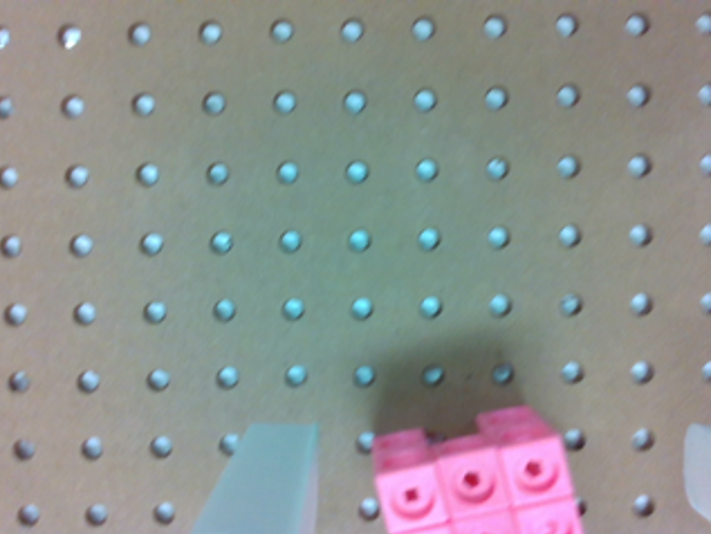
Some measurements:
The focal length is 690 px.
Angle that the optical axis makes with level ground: 87°
